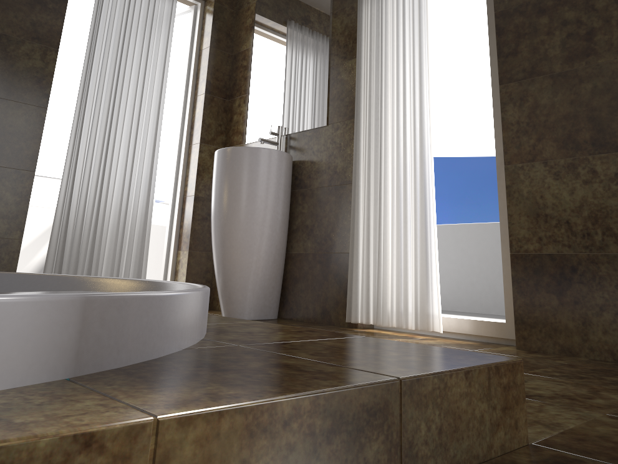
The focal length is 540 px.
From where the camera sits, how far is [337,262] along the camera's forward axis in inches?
115

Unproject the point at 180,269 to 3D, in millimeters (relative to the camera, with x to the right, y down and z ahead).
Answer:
(-830, 231, 3628)

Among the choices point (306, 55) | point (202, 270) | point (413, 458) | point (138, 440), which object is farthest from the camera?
point (202, 270)

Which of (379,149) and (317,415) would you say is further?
(379,149)

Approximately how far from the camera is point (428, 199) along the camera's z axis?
2502 mm

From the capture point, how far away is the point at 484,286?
5.11 metres

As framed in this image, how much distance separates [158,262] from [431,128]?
84.0 inches

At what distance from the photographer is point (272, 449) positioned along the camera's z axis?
58 cm

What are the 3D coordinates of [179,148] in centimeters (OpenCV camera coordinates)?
(-91, -58, 375)

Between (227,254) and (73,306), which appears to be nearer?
(73,306)

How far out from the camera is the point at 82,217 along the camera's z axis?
9.97 ft

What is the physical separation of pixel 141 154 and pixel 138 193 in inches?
9.3

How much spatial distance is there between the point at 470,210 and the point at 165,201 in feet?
45.8

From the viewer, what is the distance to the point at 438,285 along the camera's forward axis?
8.00 feet

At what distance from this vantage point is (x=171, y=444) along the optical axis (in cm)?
50

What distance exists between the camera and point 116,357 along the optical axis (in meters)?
0.71

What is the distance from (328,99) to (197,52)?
1.30 meters

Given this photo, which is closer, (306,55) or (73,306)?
(73,306)

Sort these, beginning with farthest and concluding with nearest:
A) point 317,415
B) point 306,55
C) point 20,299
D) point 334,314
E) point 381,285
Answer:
point 306,55 → point 334,314 → point 381,285 → point 317,415 → point 20,299

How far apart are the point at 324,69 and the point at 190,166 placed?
1199 mm

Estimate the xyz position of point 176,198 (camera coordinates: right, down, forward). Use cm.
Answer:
(-91, -23, 373)

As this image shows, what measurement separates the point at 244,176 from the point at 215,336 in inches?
75.2

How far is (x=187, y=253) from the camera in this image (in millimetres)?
3590
